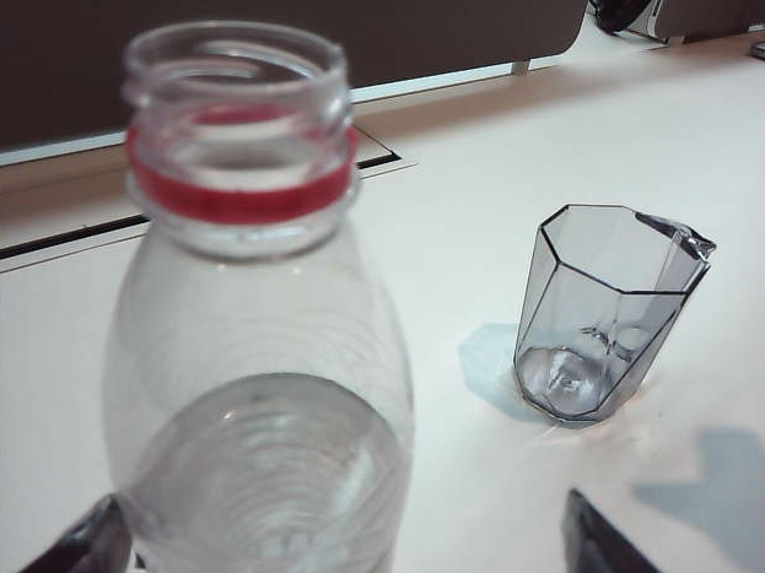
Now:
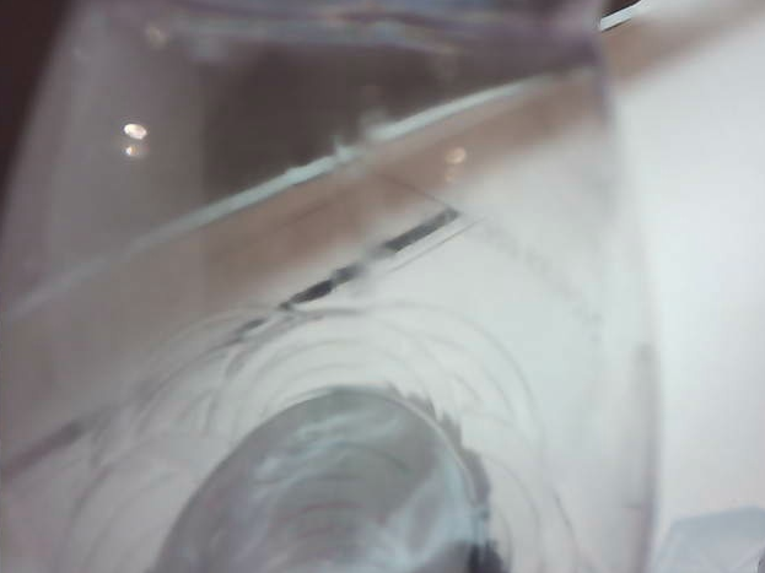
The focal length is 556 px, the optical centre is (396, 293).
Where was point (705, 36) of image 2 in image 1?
[604, 87]
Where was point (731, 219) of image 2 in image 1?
[575, 195]
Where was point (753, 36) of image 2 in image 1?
[638, 93]
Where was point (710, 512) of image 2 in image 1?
[505, 323]
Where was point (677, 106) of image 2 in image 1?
[567, 126]
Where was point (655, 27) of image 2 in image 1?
[571, 74]
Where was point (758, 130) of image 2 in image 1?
[614, 150]
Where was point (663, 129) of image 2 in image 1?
[552, 138]
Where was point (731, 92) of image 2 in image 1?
[606, 125]
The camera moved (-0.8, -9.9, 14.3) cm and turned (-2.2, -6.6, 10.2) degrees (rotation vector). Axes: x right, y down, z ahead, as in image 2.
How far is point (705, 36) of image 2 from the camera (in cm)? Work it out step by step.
Same point in image 1: (604, 87)
Lens distortion: small
Without the rotation = (604, 87) rotated by (2.2, 6.6, -10.2) degrees = (639, 10)
Parallax in x = 639 - 705 = -66 px
Pixels from centre = 639 - 396 = 243 px
Depth = (focal length * move right - pixels from centre * move ahead) / parallax = (556 * (-0.8) - 243 * 14.3) / (-66) = (-444.8 - 3474.9) / (-66) = -3919.7 / (-66) = 59.4 cm
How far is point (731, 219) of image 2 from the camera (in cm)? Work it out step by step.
Same point in image 1: (575, 195)
Lens distortion: small
Without the rotation = (575, 195) rotated by (2.2, 6.6, -10.2) degrees = (627, 130)
Parallax in x = 627 - 731 = -104 px
Pixels from centre = 627 - 396 = 231 px
Depth = (focal length * move right - pixels from centre * move ahead) / parallax = (556 * (-0.8) - 231 * 14.3) / (-104) = (-444.8 - 3303.3) / (-104) = -3748.1 / (-104) = 36.0 cm
